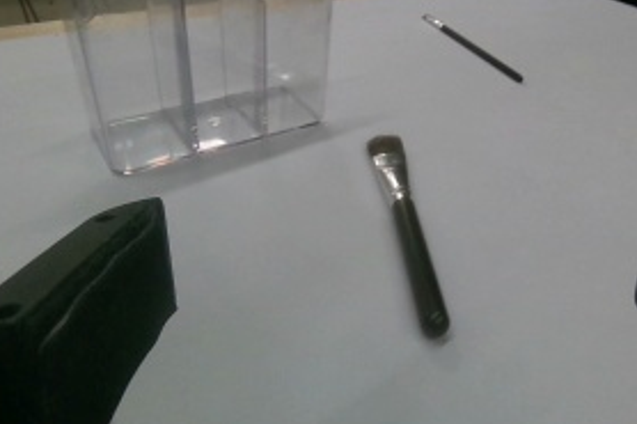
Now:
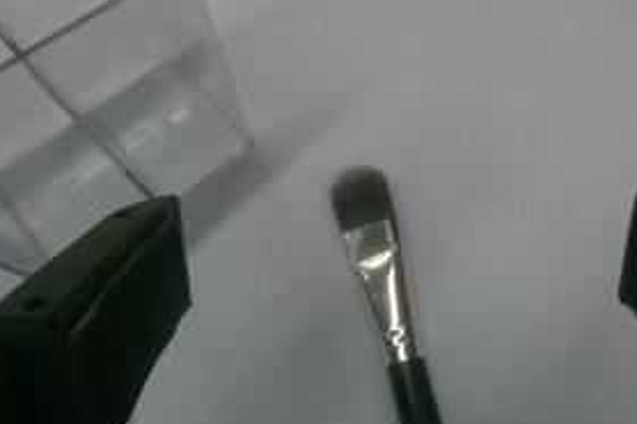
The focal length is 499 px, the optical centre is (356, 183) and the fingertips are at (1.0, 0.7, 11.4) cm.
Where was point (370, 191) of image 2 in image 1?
[390, 143]
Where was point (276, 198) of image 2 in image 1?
[331, 145]
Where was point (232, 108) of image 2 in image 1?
[317, 107]
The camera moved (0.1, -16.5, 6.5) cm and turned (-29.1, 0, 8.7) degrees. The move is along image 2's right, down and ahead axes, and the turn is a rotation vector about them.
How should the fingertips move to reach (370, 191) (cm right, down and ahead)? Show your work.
Match in image 1: (390, 143)
Lens distortion: small
Corrected for the turn = (390, 143) rotated by (29.1, 0, -8.7) degrees = (367, -155)
Disparity in y = -155 - 191 = -346 px
Pixels from centre = -155 - 183 = -338 px
Depth = (focal length * move down - pixels from centre * move ahead) / disparity = (499 * (-16.5) - (-338) * 6.5) / (-346) = (-8233.5 - (-2197)) / (-346) = -6036.5 / (-346) = 17.4 cm
Right of the camera = (x - centre x) * depth / focal length = (370 - 356) * 17.4 / 499 = 0.5 cm
Down from the camera = (y - centre y) * depth / focal length = (191 - 183) * 17.4 / 499 = 0.3 cm
From the fingertips = (right, down, depth) - fingertips = (0.5, 0.3, 17.4) - (1.0, 0.7, 11.4) = (-0.5, -0.4, 6.0) cm
Between the fingers? no
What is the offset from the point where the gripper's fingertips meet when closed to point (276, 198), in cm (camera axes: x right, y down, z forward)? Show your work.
Match in image 1: (331, 145)
Lens distortion: small
Corrected for the turn = (331, 145) rotated by (29.1, 0, -8.7) degrees = (298, -140)
Disparity in y = -140 - 198 = -338 px
Pixels from centre = -140 - 183 = -323 px
Depth = (focal length * move down - pixels from centre * move ahead) / disparity = (499 * (-16.5) - (-323) * 6.5) / (-338) = (-8233.5 - (-2099.5)) / (-338) = -6134 / (-338) = 18.1 cm
Right of the camera = (x - centre x) * depth / focal length = (276 - 356) * 18.1 / 499 = -2.9 cm
Down from the camera = (y - centre y) * depth / focal length = (198 - 183) * 18.1 / 499 = 0.5 cm
From the fingertips = (right, down, depth) - fingertips = (-2.9, 0.5, 18.1) - (1.0, 0.7, 11.4) = (-3.9, -0.2, 6.7) cm
Between the fingers? no
